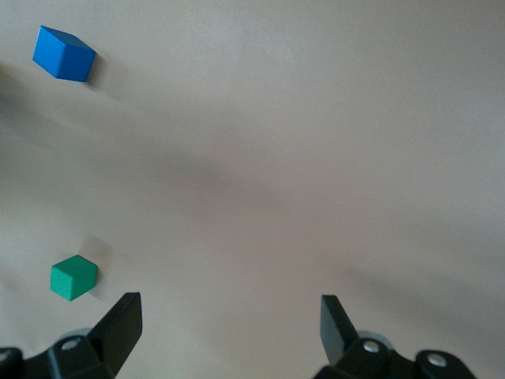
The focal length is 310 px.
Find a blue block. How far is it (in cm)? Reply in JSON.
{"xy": [60, 53], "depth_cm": 40.2}
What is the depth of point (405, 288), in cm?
35.6
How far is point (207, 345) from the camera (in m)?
0.483
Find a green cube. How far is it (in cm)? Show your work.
Position in the image: (72, 275)
Edge pixels: (64, 259), (81, 293)
Span in the image = √((81 - 64)² + (293 - 259)²) = 38 px
Real span ≈ 6.5 cm
Distance = focal length × real span / span in the image = 310 × 6.5 / 38 = 53.0 cm
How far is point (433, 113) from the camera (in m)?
0.309
